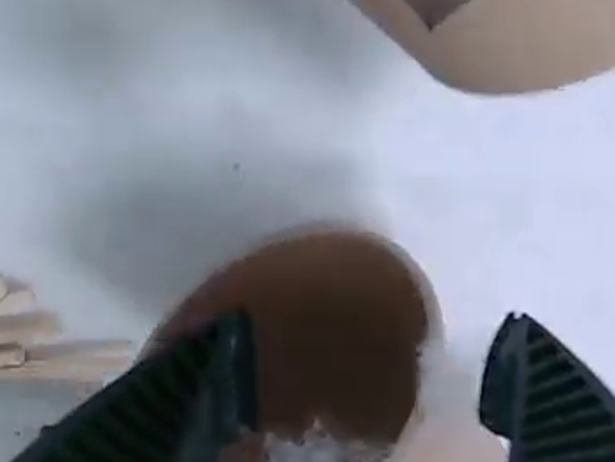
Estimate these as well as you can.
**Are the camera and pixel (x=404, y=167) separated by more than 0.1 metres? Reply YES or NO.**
YES

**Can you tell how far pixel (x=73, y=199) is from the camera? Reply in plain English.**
0.186 metres or so.

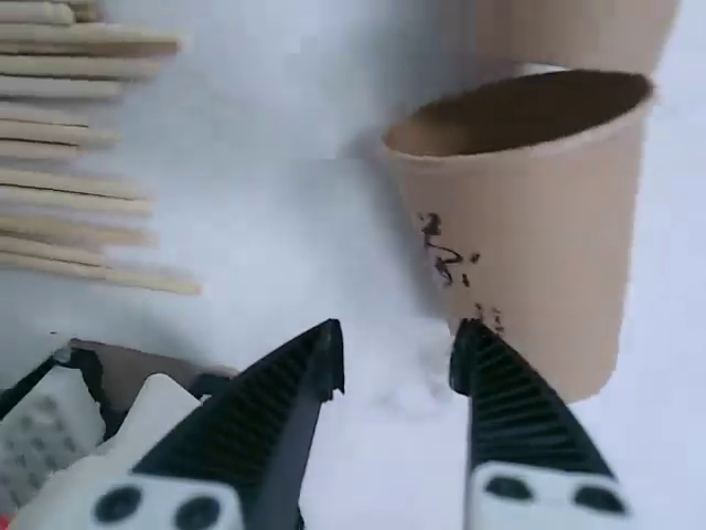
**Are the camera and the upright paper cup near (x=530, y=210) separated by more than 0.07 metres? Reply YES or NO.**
YES

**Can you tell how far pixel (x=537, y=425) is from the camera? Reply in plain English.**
0.091 metres or so.

